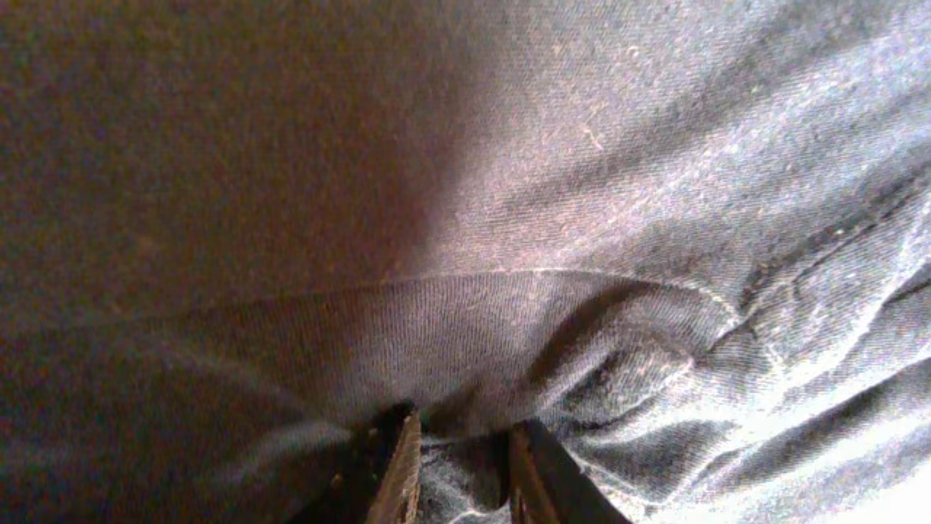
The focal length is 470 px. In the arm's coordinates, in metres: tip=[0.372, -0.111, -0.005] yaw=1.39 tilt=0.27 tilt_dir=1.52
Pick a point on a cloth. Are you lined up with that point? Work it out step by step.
Cloth: at (505, 211)
Going straight down, the gripper lands at: (462, 430)
Gap right in the picture ≈ 0.005 m
Gap up in the picture ≈ 0.048 m
Picture right, in the arm's axes = (cos(yaw), sin(yaw)) = (cos(1.39), sin(1.39)) = (0.180, 0.984)
Picture up, in the arm's axes = (-sin(yaw), cos(yaw)) = (-0.984, 0.180)
Move = gap right × picture right + gap up × picture up = 0.005 × (0.180, 0.984) + 0.048 × (-0.984, 0.180) = (-0.046, 0.014) m
New position = tip + move = (0.372, -0.111) + (-0.046, 0.014) = (0.326, -0.097) m
Length of the move = √((-0.046)² + 0.014²) = 0.048 m
Lined up (within 0.02 m)? 0.048 ≥ 0.02, so no
